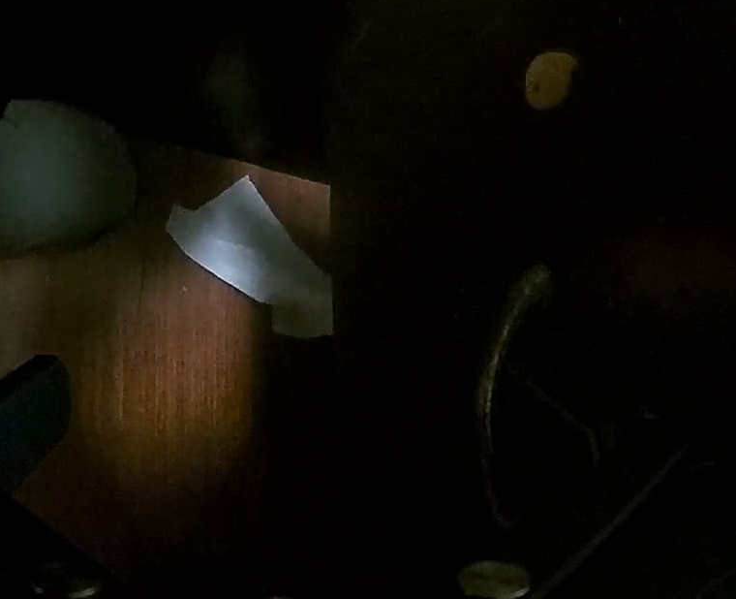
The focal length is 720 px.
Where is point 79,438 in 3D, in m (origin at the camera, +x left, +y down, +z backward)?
(0.181, 0.093, -0.428)

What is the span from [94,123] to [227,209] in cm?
13.2

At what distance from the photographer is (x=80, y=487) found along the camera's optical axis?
0.42m

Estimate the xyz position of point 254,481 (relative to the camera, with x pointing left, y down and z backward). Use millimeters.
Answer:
(78, 130, -496)

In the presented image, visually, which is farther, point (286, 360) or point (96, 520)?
point (286, 360)

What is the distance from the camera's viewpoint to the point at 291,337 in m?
0.55

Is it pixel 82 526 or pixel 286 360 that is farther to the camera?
pixel 286 360

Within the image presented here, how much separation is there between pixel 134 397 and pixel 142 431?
0.93 inches

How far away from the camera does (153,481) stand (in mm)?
450

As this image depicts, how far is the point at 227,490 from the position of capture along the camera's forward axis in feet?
1.58

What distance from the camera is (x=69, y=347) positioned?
43.9 cm

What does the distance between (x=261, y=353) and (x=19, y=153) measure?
22.8 centimetres

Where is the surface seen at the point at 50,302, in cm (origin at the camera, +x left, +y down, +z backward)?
(20.5, 0.6, -43.8)

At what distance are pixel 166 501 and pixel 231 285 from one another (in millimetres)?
167

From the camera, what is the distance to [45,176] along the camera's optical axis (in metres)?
0.40

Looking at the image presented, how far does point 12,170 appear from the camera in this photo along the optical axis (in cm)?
38.0

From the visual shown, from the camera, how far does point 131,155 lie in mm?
473

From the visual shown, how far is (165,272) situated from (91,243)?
5.8cm

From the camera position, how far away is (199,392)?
49.0 cm

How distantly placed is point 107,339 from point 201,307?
76 millimetres
